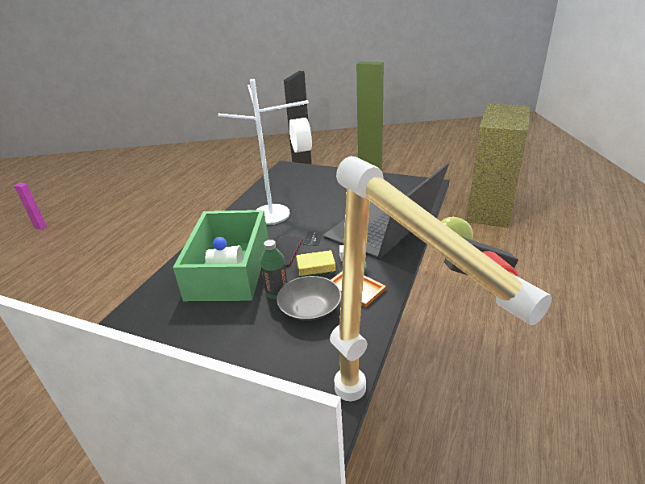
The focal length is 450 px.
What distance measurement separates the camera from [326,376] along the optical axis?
3.382 feet

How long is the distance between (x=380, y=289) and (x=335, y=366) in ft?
0.945

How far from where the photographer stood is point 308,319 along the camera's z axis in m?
1.134

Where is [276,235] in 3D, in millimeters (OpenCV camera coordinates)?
(-155, -21, 1535)

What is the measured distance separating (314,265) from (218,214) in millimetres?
371

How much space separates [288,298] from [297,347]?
17.0 centimetres

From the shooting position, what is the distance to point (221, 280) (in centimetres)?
123.0

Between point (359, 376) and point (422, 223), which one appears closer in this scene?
point (422, 223)

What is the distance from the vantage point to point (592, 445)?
5.479 ft

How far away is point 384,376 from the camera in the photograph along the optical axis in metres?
1.989

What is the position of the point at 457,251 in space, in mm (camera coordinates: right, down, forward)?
(203, 14, 677)

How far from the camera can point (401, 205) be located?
69.6cm

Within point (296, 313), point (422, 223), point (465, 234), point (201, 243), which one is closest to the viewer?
point (422, 223)

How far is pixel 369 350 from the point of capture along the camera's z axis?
1087 mm

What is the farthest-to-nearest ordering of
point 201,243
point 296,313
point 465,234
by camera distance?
point 201,243, point 296,313, point 465,234

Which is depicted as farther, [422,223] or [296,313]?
[296,313]

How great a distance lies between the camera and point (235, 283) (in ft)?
4.046

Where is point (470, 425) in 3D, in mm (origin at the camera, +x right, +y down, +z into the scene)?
(581, 720, 1767)

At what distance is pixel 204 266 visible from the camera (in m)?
1.209

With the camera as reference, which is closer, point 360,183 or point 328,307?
point 360,183

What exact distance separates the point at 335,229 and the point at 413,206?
833 millimetres

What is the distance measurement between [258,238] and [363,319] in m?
0.410

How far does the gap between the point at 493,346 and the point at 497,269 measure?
1586 mm
